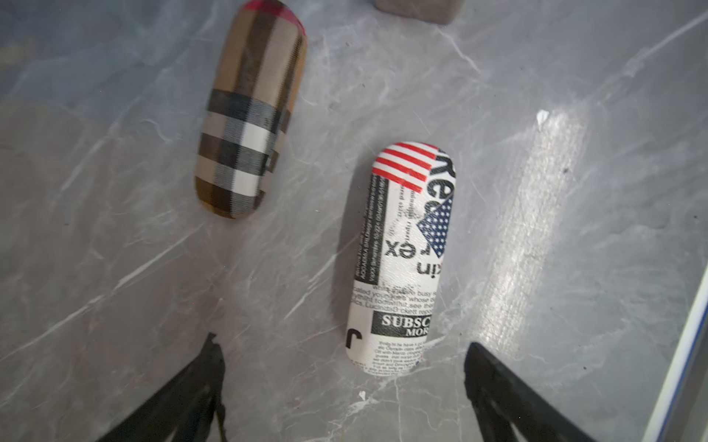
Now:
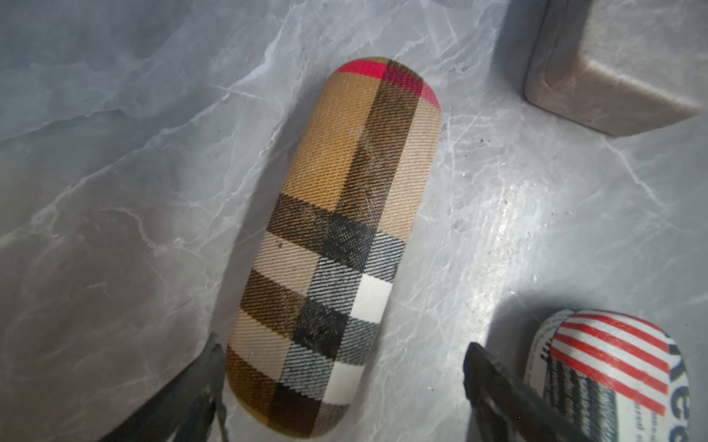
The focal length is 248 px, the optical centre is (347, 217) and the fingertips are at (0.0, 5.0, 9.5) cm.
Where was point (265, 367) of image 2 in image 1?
[206, 177]
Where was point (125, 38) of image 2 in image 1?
[137, 16]
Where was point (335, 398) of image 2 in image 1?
[240, 190]
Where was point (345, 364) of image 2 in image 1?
[242, 171]
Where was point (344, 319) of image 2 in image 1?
[238, 147]
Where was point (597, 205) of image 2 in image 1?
[430, 79]
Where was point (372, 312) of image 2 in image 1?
[254, 143]
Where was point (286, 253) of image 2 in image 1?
[212, 118]
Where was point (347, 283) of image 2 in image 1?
[238, 128]
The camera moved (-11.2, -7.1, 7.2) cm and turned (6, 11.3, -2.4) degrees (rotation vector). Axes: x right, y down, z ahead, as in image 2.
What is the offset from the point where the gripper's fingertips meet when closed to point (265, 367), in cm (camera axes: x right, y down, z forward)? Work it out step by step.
In image 1: (206, 177)
Lens distortion: small, but non-square pixels can throw off triangulation
Estimated depth: about 9.8 cm
Right of the camera: about -3.2 cm
Down from the camera: about 5.6 cm
Offset = (right, down, depth) - fingertips = (-3.2, 5.6, 9.8) - (0.0, 5.0, 9.5) = (-3.2, 0.6, 0.3) cm
Would the fingertips close on that exact spot? maybe
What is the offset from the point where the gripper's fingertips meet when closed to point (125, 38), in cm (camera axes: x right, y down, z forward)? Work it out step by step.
In image 1: (137, 16)
Lens distortion: small, but non-square pixels can throw off triangulation
Estimated depth: about 14.2 cm
Right of the camera: about -12.7 cm
Down from the camera: about -9.6 cm
Offset = (right, down, depth) - fingertips = (-12.7, -9.6, 14.2) - (0.0, 5.0, 9.5) = (-12.7, -14.6, 4.7) cm
Would the fingertips close on that exact spot? no
